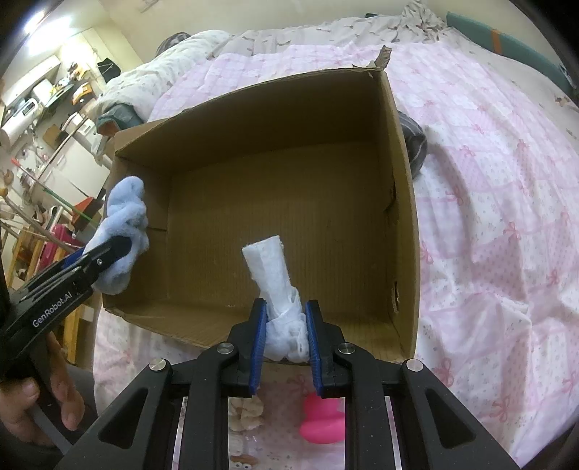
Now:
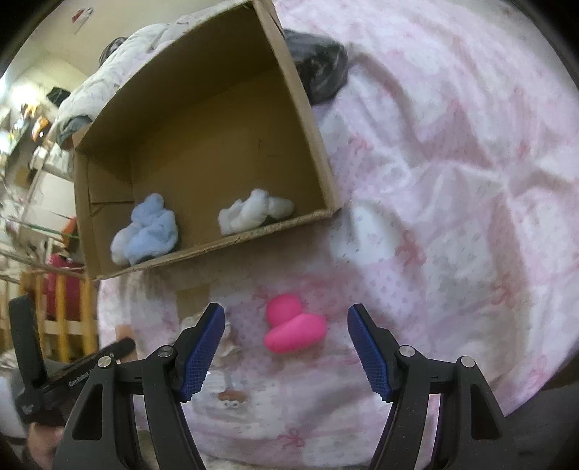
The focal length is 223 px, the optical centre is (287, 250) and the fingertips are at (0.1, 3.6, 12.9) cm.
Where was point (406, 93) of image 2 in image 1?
[473, 206]
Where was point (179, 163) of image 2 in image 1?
[232, 212]
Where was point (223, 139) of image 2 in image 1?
[289, 203]
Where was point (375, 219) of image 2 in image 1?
[423, 341]
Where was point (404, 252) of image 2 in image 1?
[438, 373]
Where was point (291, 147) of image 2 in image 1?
[362, 241]
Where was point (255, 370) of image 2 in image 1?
[274, 442]
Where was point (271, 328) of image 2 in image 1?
[302, 415]
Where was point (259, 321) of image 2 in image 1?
[290, 403]
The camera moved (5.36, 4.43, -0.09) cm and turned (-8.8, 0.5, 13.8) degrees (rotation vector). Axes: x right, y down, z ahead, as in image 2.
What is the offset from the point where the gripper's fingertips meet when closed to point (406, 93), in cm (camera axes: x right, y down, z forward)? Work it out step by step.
In image 1: (473, 206)
Lens distortion: too large to triangulate
Depth by eye ≈ 16.5 cm
Right of the camera ≈ 12.4 cm
Down from the camera ≈ -16.5 cm
From the fingertips = (right, down, depth) − fingertips = (12.4, -16.5, 16.5) − (0.1, 3.6, 12.9) = (12.3, -20.1, 3.6) cm
Between the fingers? no
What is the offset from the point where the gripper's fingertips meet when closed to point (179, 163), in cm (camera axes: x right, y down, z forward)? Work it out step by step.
In image 1: (232, 212)
Lens distortion: too large to triangulate
Depth by eye ≈ 23.3 cm
Right of the camera ≈ -13.2 cm
Down from the camera ≈ -10.6 cm
From the fingertips = (right, down, depth) − fingertips = (-13.2, -10.6, 23.3) − (0.1, 3.6, 12.9) = (-13.3, -14.2, 10.4) cm
Between the fingers? no
